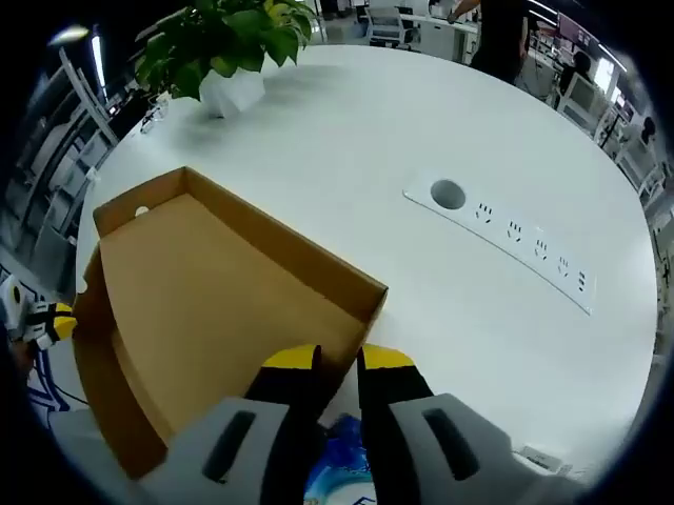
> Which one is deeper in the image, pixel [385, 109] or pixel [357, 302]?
pixel [385, 109]
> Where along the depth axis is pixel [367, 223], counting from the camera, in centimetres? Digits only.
21.2
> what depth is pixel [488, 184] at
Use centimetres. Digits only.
21.4
